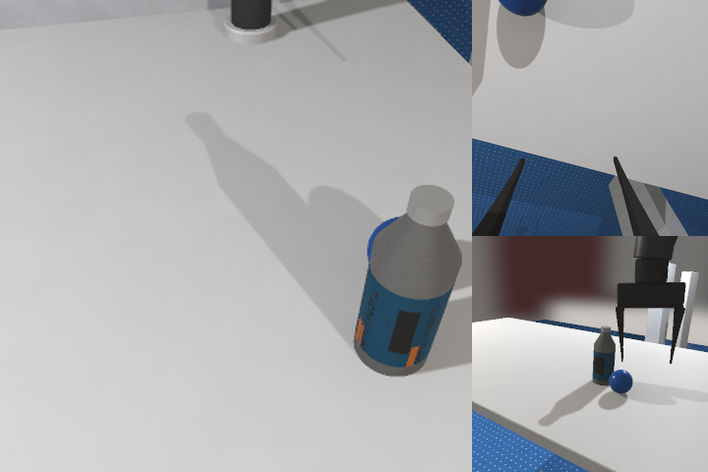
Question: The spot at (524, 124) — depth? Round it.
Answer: 31 cm.

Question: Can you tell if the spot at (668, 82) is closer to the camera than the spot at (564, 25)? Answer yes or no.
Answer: No.

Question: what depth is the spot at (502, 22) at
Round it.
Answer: 23 cm.

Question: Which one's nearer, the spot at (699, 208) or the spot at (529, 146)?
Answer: The spot at (529, 146).

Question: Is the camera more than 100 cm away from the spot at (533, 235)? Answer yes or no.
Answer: Yes.

